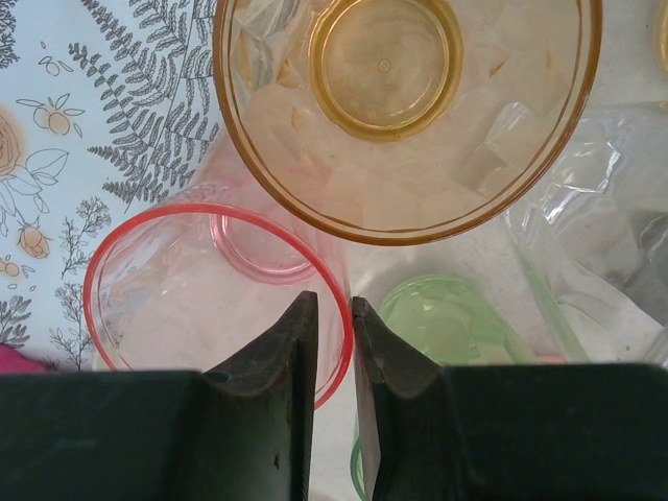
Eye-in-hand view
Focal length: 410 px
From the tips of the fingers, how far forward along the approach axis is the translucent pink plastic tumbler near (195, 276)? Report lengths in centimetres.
4.9
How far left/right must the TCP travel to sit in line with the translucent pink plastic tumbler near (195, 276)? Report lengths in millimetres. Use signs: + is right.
-74
